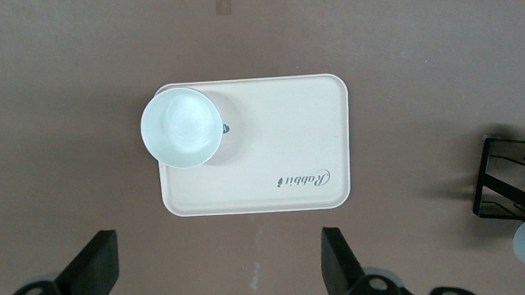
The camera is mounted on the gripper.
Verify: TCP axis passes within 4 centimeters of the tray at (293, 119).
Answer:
No
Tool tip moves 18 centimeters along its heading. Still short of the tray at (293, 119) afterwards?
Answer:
Yes
